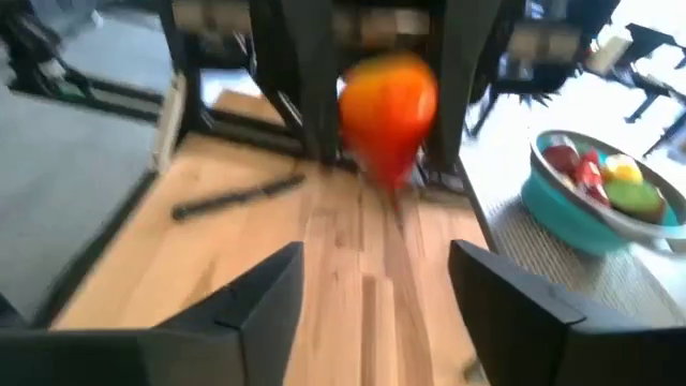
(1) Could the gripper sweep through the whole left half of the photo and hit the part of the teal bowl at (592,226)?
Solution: no
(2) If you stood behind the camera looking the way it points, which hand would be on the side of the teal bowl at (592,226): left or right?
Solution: right
